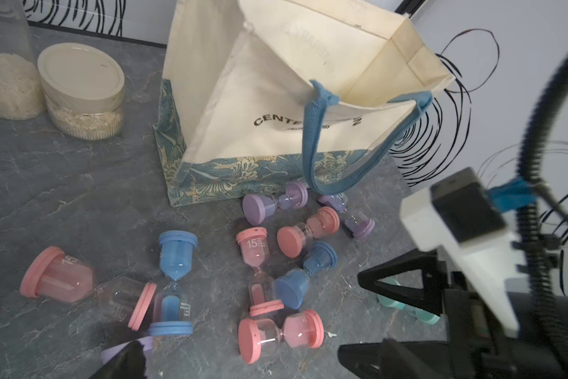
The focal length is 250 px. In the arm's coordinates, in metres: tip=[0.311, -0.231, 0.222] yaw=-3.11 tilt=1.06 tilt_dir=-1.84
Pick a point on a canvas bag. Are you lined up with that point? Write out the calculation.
Canvas bag: pixel (237, 143)
Where the gripper would land if lowered straight down: (165, 355)
Gap right in the image ≈ 0.024 m
Gap up in the image ≈ 0.187 m
Image right, in the arm's axes = (cos(yaw), sin(yaw)) = (cos(-3.11), sin(-3.11)) = (-1.000, -0.032)
Image up, in the arm's axes = (-sin(yaw), cos(yaw)) = (0.032, -1.000)
Move = gap right · image right + gap up · image up = 0.024 · (-1.000, -0.032) + 0.187 · (0.032, -1.000) = (-0.018, -0.188) m
Target = tip + move = (0.311, -0.231) + (-0.018, -0.188) = (0.293, -0.419) m
Length of the move = √((-0.018)² + (-0.188)²) = 0.189 m
Lined up (within 0.02 m)? 0.189 ≥ 0.02, so no
